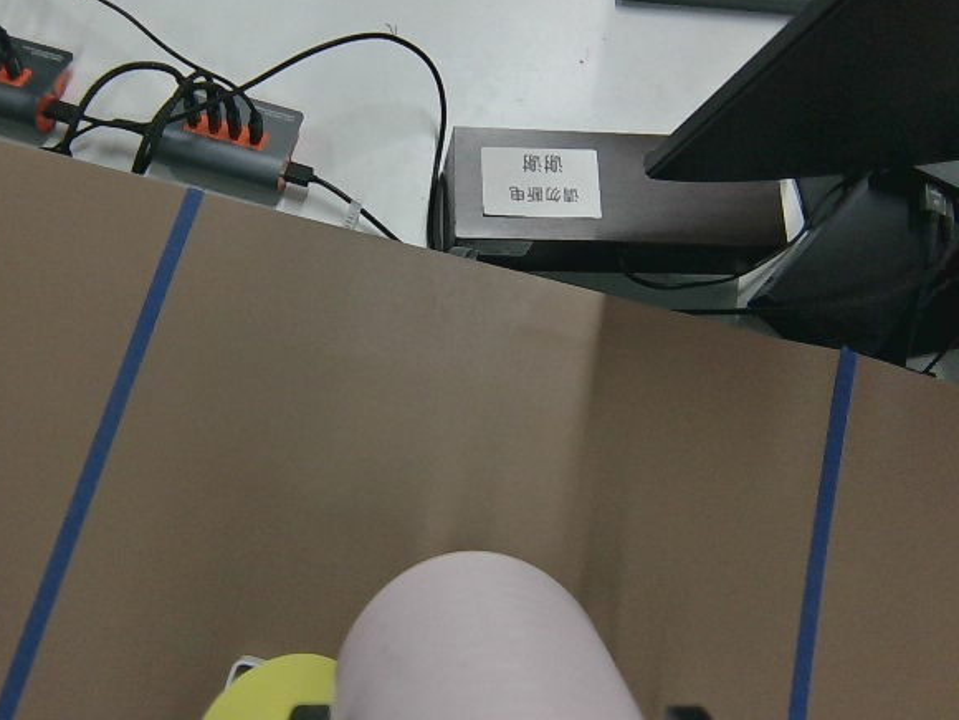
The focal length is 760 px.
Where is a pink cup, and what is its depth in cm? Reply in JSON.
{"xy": [478, 644], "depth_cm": 15.6}
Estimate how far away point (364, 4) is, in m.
0.613
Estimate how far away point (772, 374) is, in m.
0.457
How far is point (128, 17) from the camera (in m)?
0.590
